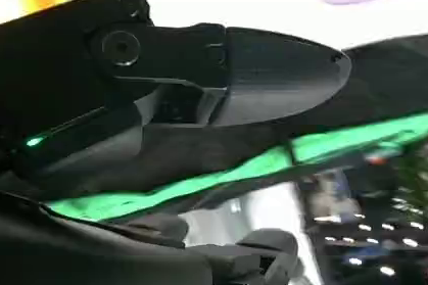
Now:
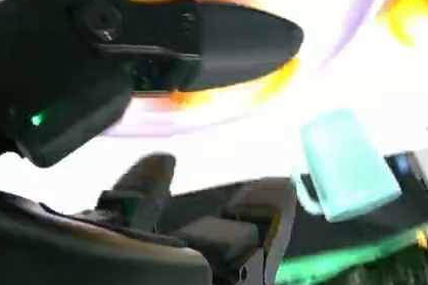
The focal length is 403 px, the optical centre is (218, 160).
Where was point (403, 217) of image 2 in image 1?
out of view
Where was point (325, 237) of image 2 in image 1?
out of view
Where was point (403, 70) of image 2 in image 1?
out of view
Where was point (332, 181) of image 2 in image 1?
out of view
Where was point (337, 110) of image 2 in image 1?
out of view
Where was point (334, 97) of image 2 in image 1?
out of view
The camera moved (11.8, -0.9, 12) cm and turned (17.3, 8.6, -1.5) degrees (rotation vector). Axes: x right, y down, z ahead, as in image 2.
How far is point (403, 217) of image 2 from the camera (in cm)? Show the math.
Match in image 1: out of view, so can't triangulate
Depth by eye ≈ 97.2 cm
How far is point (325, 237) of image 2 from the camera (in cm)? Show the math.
Match in image 1: out of view, so can't triangulate
Depth by eye ≈ 89.8 cm
